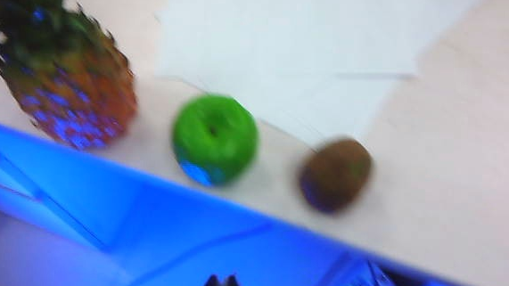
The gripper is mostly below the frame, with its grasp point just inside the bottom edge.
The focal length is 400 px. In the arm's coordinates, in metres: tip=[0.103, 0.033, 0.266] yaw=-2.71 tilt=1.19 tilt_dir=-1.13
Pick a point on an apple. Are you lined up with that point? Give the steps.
Apple: pixel (215, 133)
Spot straight below the gripper: below the picture
Error right in the picture ≈ -0.040 m
Error up in the picture ≈ 0.175 m
Picture right, in the arm's axes = (cos(yaw), sin(yaw)) = (cos(-2.71), sin(-2.71)) = (-0.908, -0.418)
Picture up, in the arm's axes = (-sin(yaw), cos(yaw)) = (0.418, -0.908)
Move = error right × picture right + error up × picture up = -0.040 × (-0.908, -0.418) + 0.175 × (0.418, -0.908) = (0.109, -0.142) m
New position = tip + move = (0.103, 0.033) + (0.109, -0.142) = (0.212, -0.109) m
Length of the move = √(0.109² + (-0.142)²) = 0.179 m
Lined up (within 0.02 m)? 0.179 ≥ 0.02, so no
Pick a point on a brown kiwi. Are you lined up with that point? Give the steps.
Brown kiwi: pixel (334, 174)
Spot straight below the gripper: below the picture
Error right in the picture ≈ 0.062 m
Error up in the picture ≈ 0.145 m
Picture right, in the arm's axes = (cos(yaw), sin(yaw)) = (cos(-2.71), sin(-2.71)) = (-0.908, -0.418)
Picture up, in the arm's axes = (-sin(yaw), cos(yaw)) = (0.418, -0.908)
Move = error right × picture right + error up × picture up = 0.062 × (-0.908, -0.418) + 0.145 × (0.418, -0.908) = (0.004, -0.158) m
New position = tip + move = (0.103, 0.033) + (0.004, -0.158) = (0.107, -0.125) m
Length of the move = √(0.004² + (-0.158)²) = 0.158 m
Lined up (within 0.02 m)? 0.158 ≥ 0.02, so no
